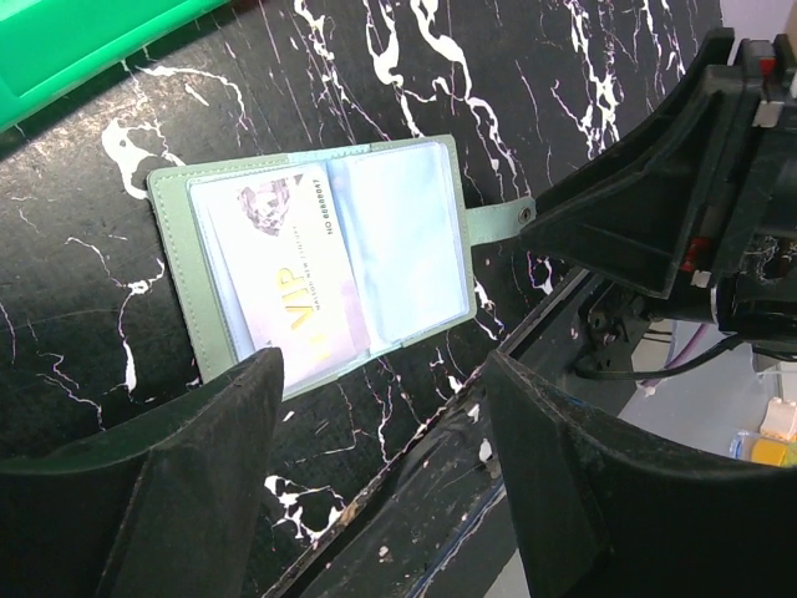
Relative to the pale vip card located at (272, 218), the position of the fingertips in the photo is lower.
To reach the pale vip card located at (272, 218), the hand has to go left.
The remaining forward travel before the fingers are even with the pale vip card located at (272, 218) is 76 mm.
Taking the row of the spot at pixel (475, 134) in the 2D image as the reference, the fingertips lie below it.
